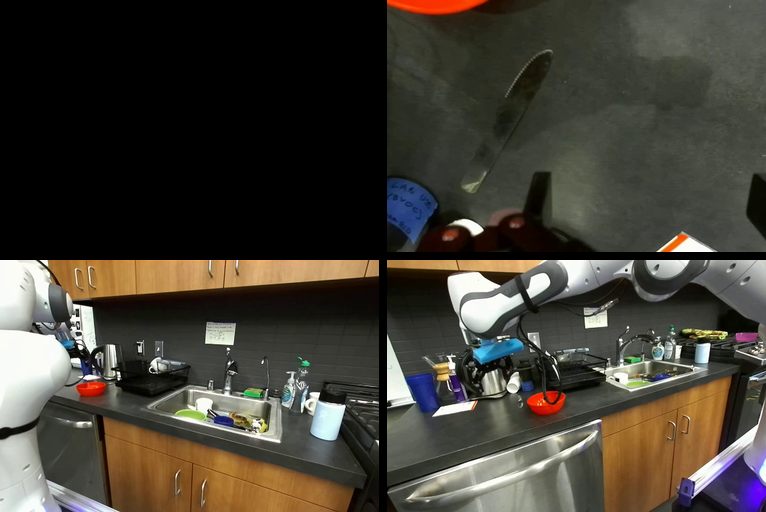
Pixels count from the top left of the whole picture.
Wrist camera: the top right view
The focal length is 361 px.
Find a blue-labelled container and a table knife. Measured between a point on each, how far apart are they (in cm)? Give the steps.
Blue-labelled container: at (400, 206), depth: about 30.8 cm
Table knife: at (506, 122), depth: about 28.5 cm
Offset across the image: about 11.9 cm
Depth offset = 30.8 - 28.5 = 2.3 cm
Straight-line distance = sqrt(offset across the image^2 + depth offset^2) = sqrt(11.9^2 + 2.3^2) = 12.1 cm
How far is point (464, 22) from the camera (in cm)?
24.1
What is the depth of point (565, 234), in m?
0.350
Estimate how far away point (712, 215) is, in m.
0.312
